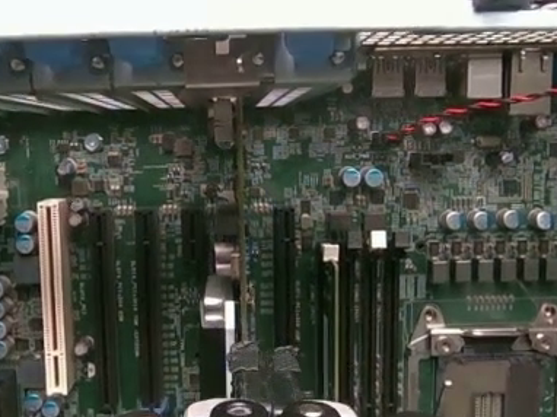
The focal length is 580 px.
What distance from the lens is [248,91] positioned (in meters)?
0.167

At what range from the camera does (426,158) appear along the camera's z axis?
25.7 centimetres

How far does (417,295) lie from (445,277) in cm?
1.5

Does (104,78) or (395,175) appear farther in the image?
(395,175)

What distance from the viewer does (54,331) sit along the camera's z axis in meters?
0.244

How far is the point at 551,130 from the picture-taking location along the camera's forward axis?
269mm

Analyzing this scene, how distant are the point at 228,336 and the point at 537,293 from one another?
0.162 m

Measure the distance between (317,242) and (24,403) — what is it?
152 mm

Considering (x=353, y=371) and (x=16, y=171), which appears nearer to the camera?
(x=16, y=171)

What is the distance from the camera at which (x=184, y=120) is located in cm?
25.2

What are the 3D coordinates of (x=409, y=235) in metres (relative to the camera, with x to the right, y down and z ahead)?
(0.055, 0.011, 0.251)

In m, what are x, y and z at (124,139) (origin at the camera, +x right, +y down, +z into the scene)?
(-0.068, -0.031, 0.250)

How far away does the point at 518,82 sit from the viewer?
9.26 inches

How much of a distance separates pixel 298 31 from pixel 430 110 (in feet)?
0.534

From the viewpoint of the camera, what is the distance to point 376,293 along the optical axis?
0.266 meters

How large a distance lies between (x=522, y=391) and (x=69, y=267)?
0.218m

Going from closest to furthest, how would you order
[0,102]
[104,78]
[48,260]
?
[104,78] < [0,102] < [48,260]

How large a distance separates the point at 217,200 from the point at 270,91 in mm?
94

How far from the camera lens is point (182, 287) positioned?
10.24 inches

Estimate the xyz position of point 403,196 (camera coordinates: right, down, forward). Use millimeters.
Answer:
(56, -6, 265)

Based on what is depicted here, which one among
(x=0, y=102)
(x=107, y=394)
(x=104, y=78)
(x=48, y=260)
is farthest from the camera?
(x=107, y=394)

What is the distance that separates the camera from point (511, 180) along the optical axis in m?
0.269
